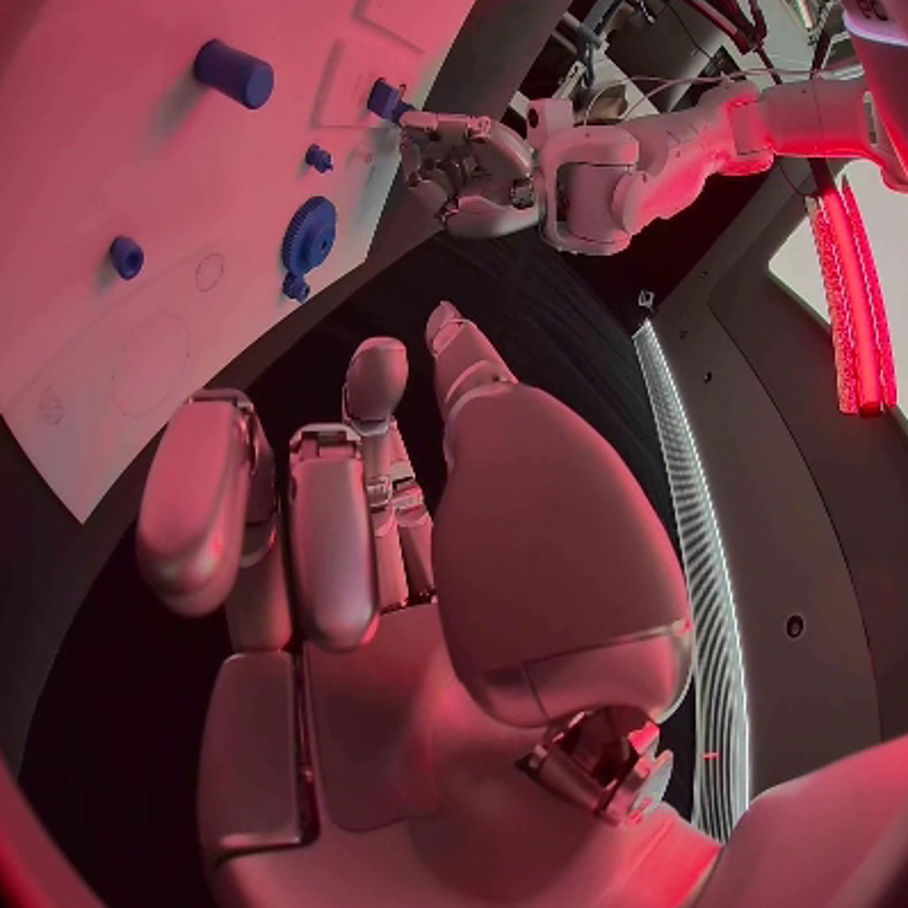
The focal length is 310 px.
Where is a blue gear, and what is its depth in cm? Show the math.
Pixel: (309, 238)
Opposite edges: (283, 291), (328, 201)
Apparent size = √((328 - 283)² + (291 - 201)²) = 101 px
Actual size ≈ 7.7 cm
Distance = focal length × actual size / apparent size = 310 × 7.7 / 101 = 23.6 cm
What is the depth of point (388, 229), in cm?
42.3
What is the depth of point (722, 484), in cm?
126.9
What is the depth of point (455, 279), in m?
1.328
